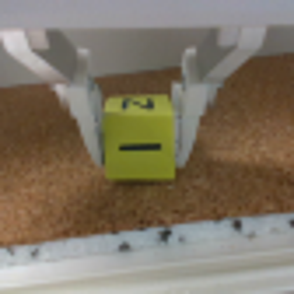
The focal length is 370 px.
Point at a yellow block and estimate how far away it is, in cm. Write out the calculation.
Pixel: (138, 131)
Opposite edges: (106, 136), (173, 136)
Size in pixels = 173 − 106 = 67 px
Real size ≈ 3.0 cm
Depth = focal length × real size / size in pixels = 370 × 3.0 / 67 = 16.6 cm
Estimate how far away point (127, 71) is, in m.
0.408
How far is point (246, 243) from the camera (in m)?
0.139
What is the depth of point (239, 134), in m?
0.207
